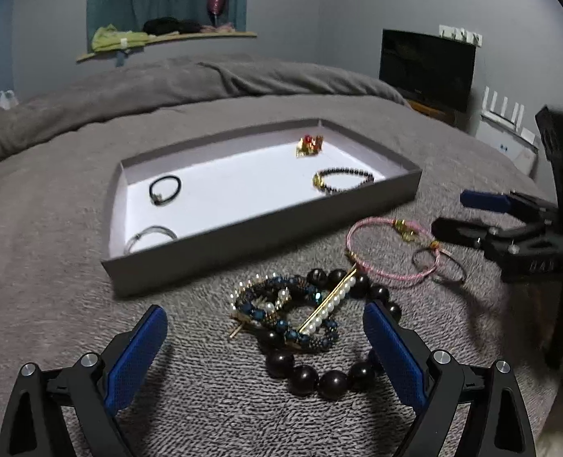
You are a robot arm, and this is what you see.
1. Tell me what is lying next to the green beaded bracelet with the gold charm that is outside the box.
The bracelet with the gold charm outside the box is pink, not green, and a thin dark ring-shaped band lies next to it.
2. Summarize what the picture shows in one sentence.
Robot grippers are positioned around bracelets and hair accessories lying in and beside a shallow box on a grey bed.
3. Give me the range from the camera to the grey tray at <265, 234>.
It's roughly 0.170m from the lens.
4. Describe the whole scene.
A shallow box with a white inside and dark grey sides sits on a textured grey bed cover, holding a few small accessories. More bracelets and a pearl hair clip lie in front of it, with black gripper fingers with blue pads reaching in from the bottom and another gripper at the right. In the background are a dark screen, a white device with antennas and a window ledge with folded cloths.
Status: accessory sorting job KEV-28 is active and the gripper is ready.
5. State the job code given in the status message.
KEV-28
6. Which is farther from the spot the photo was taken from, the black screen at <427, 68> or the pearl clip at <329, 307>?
Farther: the black screen
